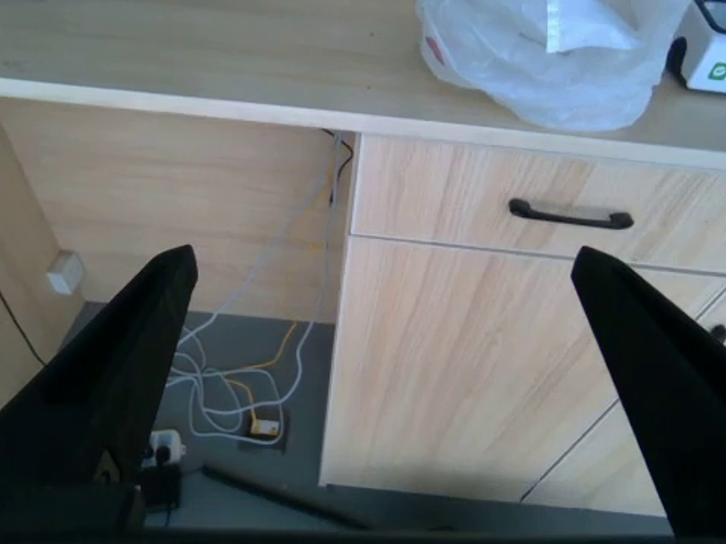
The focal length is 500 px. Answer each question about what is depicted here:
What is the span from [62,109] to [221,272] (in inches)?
19.20

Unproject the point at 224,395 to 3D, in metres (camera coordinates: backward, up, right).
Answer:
(-1.200, -0.302, -0.340)

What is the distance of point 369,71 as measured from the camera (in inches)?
19.38

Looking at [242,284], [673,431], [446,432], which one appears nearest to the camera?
[673,431]

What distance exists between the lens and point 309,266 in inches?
47.29

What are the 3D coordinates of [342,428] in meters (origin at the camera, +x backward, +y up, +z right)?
(-0.855, -0.271, -0.037)

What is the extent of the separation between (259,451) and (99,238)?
63.0 centimetres

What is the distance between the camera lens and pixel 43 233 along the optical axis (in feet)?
3.678

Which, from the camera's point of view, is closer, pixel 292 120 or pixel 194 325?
pixel 292 120

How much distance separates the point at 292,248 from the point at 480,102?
2.461ft

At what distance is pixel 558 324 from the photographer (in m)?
0.630

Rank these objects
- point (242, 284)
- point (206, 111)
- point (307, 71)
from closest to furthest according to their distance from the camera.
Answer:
point (206, 111)
point (307, 71)
point (242, 284)

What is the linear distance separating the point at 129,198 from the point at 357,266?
0.734 m

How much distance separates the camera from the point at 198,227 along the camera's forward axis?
1125 millimetres

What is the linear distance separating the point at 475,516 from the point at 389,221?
795 mm

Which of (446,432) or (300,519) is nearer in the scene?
(446,432)

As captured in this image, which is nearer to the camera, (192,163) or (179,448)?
(192,163)

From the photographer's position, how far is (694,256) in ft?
1.779

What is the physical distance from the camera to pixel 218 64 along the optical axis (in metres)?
0.471

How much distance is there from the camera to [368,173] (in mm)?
477

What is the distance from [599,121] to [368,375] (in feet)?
1.497

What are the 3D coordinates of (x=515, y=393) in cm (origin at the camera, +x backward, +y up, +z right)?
(-74.9, -18.3, 22.8)

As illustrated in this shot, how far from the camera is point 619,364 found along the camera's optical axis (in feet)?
0.364
